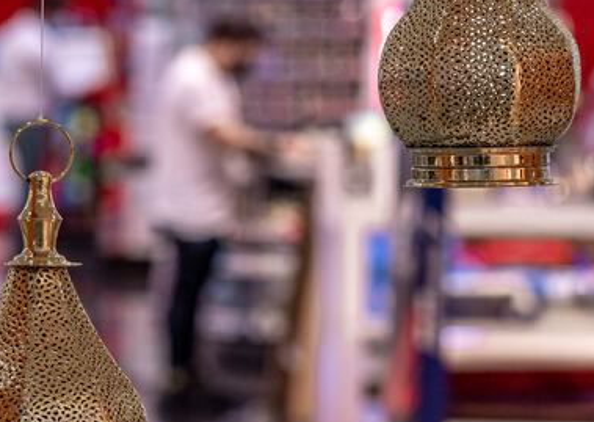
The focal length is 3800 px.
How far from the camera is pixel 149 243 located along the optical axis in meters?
25.5

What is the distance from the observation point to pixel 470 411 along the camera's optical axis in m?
13.6

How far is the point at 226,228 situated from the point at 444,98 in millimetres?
11951

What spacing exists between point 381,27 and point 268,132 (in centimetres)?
700

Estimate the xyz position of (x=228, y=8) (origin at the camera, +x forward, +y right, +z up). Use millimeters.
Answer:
(20998, -380, 1116)

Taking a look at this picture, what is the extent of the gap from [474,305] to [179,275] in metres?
3.51

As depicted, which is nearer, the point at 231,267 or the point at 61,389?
the point at 61,389

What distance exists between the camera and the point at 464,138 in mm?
4365

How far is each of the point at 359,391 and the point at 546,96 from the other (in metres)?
9.25

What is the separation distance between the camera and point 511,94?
4311 mm

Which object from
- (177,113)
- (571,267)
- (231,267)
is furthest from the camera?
(231,267)

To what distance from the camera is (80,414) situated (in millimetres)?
4126

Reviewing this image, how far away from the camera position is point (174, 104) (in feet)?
52.5

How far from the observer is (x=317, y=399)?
1411 cm

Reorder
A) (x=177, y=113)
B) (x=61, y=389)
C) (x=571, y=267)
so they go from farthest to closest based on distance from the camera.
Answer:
(x=177, y=113), (x=571, y=267), (x=61, y=389)

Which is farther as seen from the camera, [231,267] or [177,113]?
[231,267]

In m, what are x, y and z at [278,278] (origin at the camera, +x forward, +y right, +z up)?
(18.84, -0.09, -0.33)

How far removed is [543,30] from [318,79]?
16.1 metres

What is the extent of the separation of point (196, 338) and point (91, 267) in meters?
9.01

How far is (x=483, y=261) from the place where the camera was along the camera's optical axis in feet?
44.2

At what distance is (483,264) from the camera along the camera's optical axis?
13.4m

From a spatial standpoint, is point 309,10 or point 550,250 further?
point 309,10

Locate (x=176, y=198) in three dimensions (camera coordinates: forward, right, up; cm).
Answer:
(1614, -51, 5)
